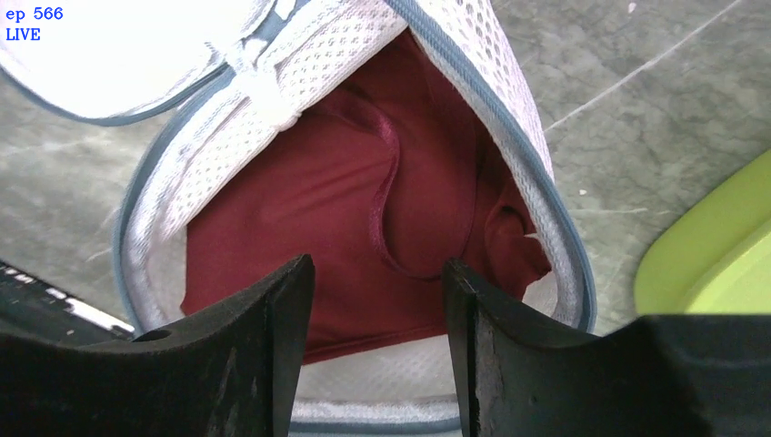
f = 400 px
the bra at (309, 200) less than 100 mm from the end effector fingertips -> Yes.
